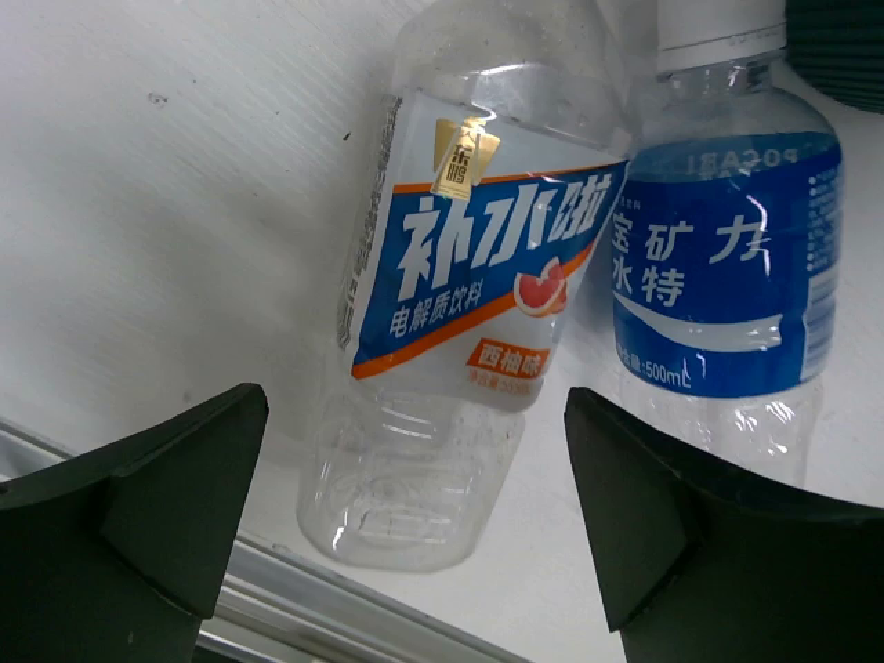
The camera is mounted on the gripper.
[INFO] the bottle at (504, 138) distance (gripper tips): 0.071 m
